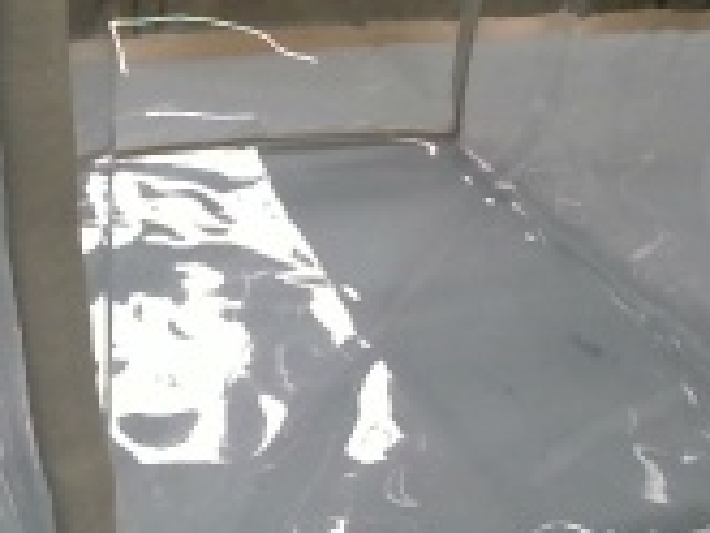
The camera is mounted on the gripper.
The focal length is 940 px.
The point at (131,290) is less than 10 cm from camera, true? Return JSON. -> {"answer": false}
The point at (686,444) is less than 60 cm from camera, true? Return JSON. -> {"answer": true}
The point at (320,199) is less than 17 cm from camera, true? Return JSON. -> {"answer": false}
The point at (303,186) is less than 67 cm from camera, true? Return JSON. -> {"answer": true}
